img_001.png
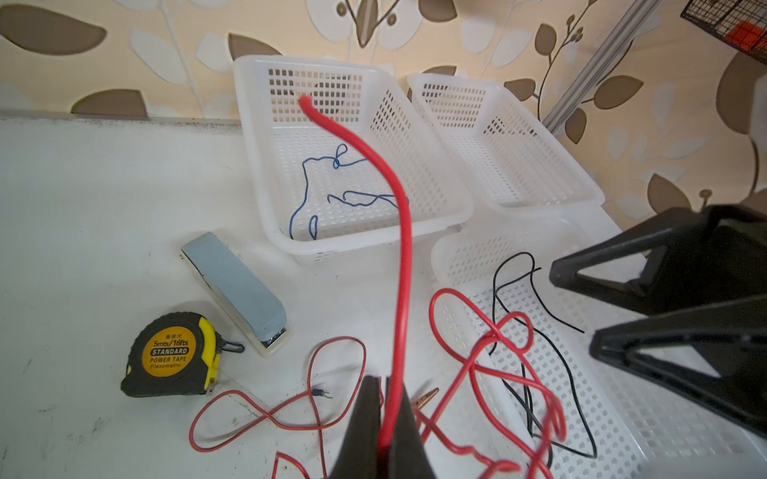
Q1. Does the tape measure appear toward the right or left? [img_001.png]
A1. left

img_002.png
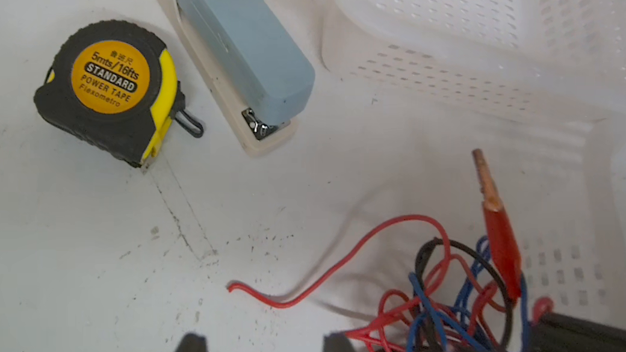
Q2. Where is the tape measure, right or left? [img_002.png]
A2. left

